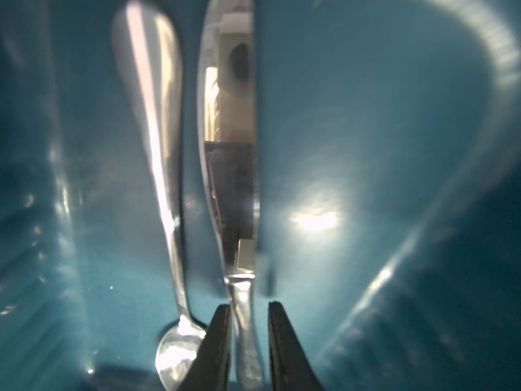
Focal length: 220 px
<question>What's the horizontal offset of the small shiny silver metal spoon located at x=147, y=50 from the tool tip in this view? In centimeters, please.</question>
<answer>2.5 centimeters to the left.</answer>
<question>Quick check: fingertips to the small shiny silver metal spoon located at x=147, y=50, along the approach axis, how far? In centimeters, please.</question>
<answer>0.6 centimeters.</answer>
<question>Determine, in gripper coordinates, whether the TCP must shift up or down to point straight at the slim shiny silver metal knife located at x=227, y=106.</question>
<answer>Up.</answer>
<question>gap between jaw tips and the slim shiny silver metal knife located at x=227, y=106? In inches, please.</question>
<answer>3.2 inches.</answer>
